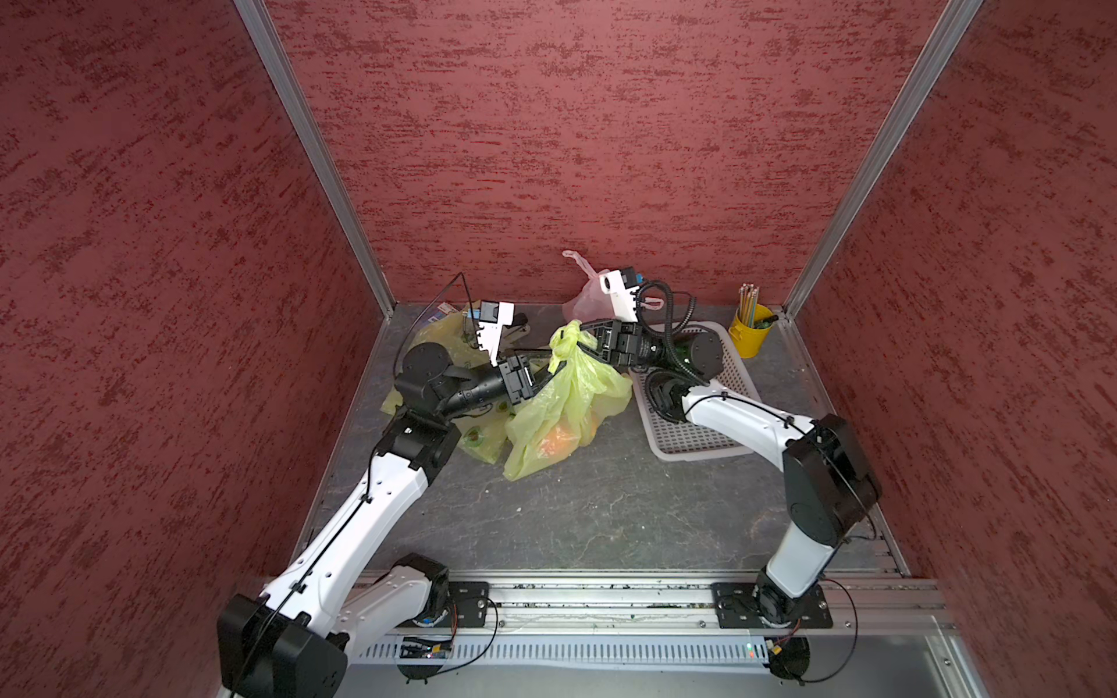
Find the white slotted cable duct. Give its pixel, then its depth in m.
(384, 650), 0.716 m
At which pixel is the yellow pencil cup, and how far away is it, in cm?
(751, 342), 107.1 cm
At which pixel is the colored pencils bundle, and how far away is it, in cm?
(749, 293), 102.4 cm
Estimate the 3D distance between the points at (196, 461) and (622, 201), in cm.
92.5
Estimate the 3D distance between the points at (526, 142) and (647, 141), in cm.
25.7
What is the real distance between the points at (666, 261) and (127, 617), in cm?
116.1
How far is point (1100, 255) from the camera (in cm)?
53.9
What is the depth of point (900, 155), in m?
0.87
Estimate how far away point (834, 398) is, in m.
1.09
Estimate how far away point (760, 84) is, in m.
0.81
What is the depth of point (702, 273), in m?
1.16
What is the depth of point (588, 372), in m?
0.60
